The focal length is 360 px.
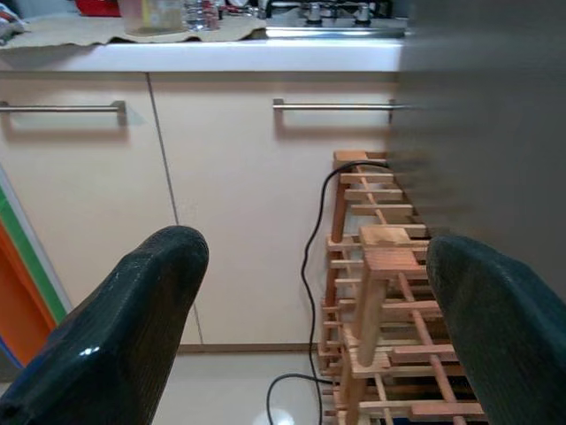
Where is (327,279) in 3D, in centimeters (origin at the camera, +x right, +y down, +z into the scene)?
(8.3, 13.5, 72.8)

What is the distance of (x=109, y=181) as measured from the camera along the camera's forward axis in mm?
630

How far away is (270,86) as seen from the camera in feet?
1.753

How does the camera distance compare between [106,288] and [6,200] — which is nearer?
[106,288]

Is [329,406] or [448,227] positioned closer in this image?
[448,227]

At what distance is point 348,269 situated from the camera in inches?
25.80

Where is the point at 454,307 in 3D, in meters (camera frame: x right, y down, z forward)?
(0.041, 0.023, 0.088)

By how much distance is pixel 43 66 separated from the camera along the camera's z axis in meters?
0.512

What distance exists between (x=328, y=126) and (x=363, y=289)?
0.908ft

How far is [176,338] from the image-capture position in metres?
0.086

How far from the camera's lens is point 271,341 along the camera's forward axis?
2.914 feet

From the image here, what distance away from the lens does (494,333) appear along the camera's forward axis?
0.071 metres

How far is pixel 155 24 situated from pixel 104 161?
23.7 centimetres

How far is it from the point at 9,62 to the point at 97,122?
0.132 metres

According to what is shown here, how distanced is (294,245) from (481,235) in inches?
16.96

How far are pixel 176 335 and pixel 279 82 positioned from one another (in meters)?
0.498

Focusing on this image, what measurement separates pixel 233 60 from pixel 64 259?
55.1 cm

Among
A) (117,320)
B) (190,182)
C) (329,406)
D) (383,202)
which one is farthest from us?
(329,406)

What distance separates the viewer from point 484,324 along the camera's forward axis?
0.246 ft

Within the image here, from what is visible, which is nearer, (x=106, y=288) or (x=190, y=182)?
(x=106, y=288)

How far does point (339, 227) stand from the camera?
64.0 cm

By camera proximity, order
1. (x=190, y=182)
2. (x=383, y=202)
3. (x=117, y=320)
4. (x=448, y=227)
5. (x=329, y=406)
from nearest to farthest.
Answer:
(x=117, y=320) < (x=448, y=227) < (x=383, y=202) < (x=190, y=182) < (x=329, y=406)

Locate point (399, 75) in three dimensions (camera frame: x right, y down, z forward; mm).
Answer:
(160, -194, 506)
